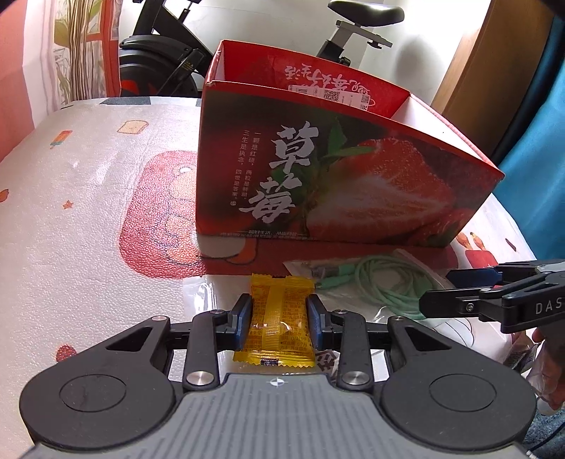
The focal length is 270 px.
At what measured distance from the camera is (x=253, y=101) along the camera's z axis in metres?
0.134

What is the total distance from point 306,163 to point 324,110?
1.55 inches

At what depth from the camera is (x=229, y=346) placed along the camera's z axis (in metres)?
0.094

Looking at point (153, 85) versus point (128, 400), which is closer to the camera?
point (128, 400)

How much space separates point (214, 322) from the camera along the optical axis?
9.2 centimetres

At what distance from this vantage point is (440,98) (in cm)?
53.6

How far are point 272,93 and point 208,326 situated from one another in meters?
0.121

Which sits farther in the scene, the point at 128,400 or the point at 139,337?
the point at 139,337

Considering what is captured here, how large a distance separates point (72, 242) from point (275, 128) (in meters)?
0.185

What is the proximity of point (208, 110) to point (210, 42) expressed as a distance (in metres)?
0.988

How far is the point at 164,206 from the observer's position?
0.734ft

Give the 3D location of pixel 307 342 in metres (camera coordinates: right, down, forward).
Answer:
(0.015, 0.053, 0.126)

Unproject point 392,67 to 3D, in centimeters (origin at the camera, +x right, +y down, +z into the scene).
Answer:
(40.5, -59.9, 73.2)

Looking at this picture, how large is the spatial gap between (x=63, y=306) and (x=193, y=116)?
1.047ft

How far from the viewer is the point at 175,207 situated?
22.7cm

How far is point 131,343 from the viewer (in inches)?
2.91

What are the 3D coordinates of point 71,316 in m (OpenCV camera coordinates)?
(-0.143, 0.055, 0.135)

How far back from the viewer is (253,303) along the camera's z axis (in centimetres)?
14.2

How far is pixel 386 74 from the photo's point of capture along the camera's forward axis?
0.771 m

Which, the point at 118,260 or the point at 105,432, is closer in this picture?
the point at 105,432

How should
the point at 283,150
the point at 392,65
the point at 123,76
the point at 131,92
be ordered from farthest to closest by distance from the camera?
1. the point at 392,65
2. the point at 131,92
3. the point at 123,76
4. the point at 283,150

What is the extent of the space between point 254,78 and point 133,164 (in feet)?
0.625

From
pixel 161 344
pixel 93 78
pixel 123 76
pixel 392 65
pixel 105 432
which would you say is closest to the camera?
pixel 105 432
